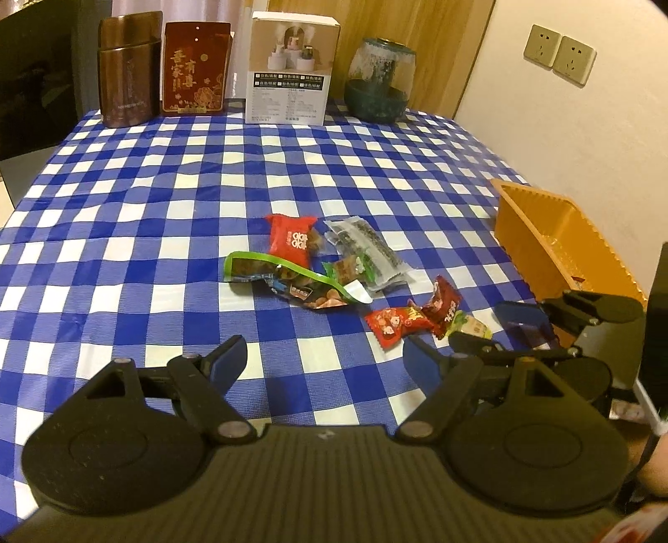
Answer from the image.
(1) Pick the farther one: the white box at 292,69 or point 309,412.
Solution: The white box at 292,69
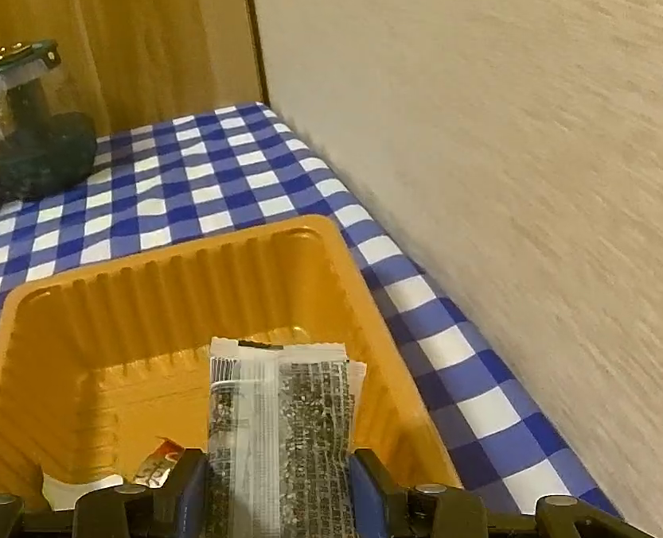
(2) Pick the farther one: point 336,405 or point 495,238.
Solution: Point 495,238
